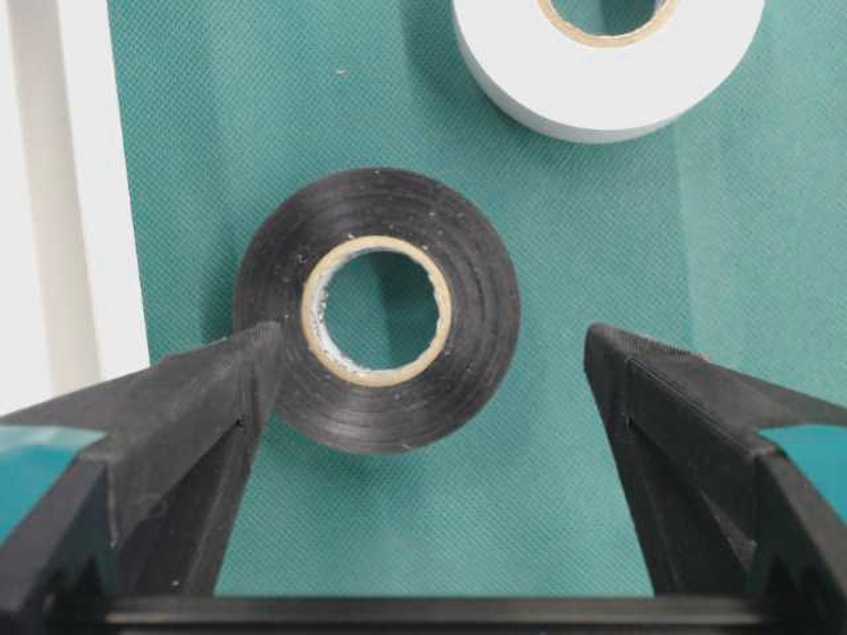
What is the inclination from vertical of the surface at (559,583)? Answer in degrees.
roughly 90 deg
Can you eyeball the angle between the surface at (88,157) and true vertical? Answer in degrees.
roughly 68 deg
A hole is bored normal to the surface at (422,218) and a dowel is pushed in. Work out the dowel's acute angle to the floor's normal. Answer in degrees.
roughly 1 deg
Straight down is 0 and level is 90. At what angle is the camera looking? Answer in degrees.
roughly 1 deg
